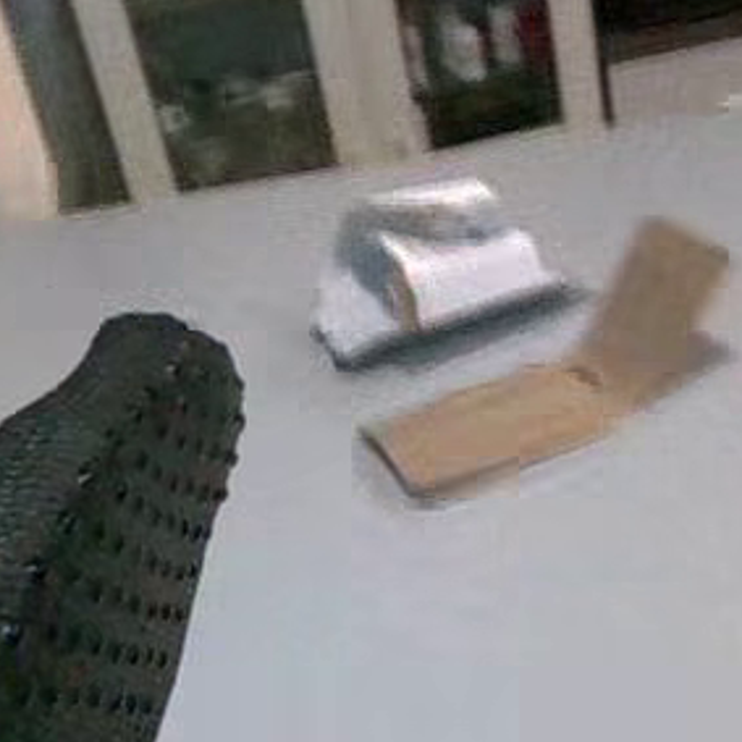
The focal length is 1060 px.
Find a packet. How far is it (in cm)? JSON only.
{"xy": [426, 266], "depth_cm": 42.5}
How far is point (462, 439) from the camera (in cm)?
38.1
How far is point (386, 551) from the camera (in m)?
0.332
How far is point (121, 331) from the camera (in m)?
0.089
